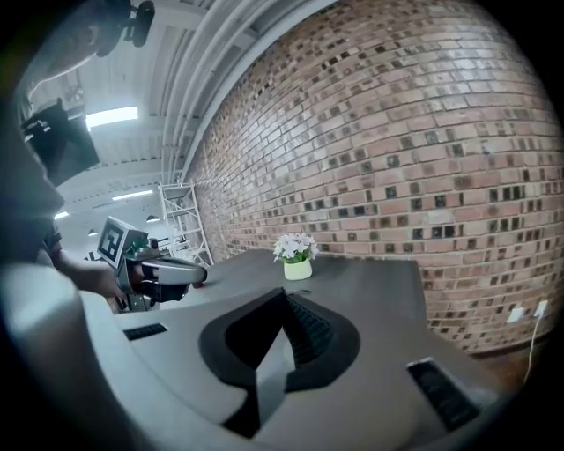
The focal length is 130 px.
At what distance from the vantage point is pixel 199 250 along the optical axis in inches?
91.16

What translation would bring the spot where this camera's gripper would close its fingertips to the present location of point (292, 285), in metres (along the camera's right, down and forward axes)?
(0.053, 0.209, 0.418)

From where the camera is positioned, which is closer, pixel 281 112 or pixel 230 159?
pixel 281 112

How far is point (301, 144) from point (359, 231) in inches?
21.06

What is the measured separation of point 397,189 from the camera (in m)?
0.42

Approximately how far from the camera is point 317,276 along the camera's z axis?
550 mm

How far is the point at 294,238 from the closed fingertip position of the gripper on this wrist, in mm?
450

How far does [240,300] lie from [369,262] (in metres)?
0.59

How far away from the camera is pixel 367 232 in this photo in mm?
542

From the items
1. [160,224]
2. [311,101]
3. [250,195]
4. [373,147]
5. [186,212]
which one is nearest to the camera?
[373,147]

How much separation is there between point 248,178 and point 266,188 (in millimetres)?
228

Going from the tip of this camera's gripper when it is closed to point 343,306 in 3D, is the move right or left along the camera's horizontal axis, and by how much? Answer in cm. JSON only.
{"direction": "right", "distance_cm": 19.5}

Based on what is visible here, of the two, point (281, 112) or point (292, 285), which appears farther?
point (281, 112)

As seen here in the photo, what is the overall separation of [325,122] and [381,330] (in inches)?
31.94

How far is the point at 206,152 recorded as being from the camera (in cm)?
155.4

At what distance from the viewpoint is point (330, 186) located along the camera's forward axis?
2.014ft

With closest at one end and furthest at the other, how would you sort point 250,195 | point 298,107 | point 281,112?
1. point 298,107
2. point 281,112
3. point 250,195

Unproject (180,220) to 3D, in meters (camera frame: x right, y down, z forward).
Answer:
(-2.557, -0.063, 2.904)

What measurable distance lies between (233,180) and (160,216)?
177.52 inches

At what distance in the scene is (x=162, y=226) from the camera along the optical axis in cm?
394.0

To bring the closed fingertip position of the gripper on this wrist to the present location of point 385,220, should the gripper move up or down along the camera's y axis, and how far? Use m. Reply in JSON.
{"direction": "up", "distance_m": 0.064}

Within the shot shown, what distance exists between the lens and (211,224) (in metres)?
1.94

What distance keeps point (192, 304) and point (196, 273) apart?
1.602ft

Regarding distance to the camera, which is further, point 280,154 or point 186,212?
point 186,212

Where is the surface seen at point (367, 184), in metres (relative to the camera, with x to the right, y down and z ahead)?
(0.369, -0.165, 0.498)

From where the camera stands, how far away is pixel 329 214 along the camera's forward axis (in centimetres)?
65.6

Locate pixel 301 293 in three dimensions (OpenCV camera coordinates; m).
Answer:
(0.077, 0.263, 0.458)
